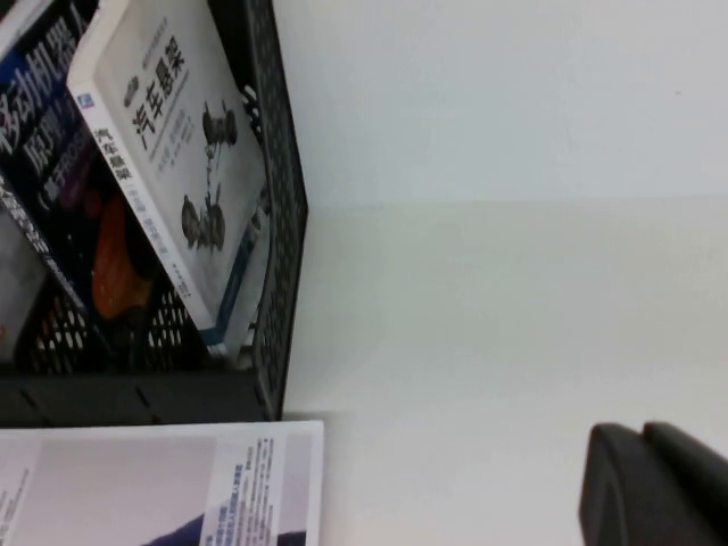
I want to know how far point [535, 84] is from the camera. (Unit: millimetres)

579 mm

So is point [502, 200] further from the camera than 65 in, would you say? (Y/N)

N

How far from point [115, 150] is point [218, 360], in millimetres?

210 mm

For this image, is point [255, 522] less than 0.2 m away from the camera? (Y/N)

N

